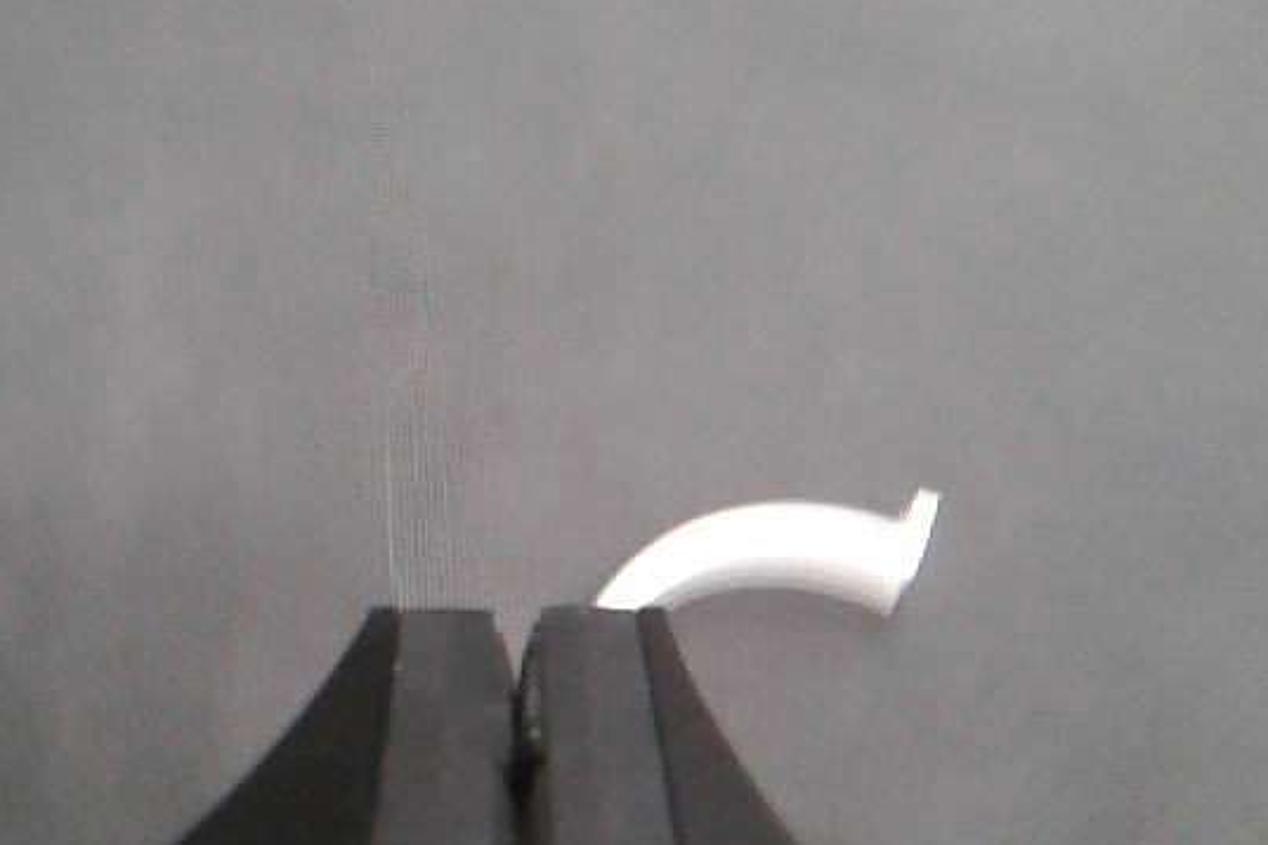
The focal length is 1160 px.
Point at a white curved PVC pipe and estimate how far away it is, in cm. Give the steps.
Location: (844, 553)
Endpoints: (615, 577), (923, 550)
Size in the image = sqrt((923 - 615)**2 + (577 - 550)**2) = 309 px
True size ~ 10.5 cm
Distance from the camera = focal length * true size / size in the image = 1160 * 10.5 / 309 = 39.4 cm
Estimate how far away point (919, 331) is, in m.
0.450
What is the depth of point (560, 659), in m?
0.097
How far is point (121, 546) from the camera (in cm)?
37.5
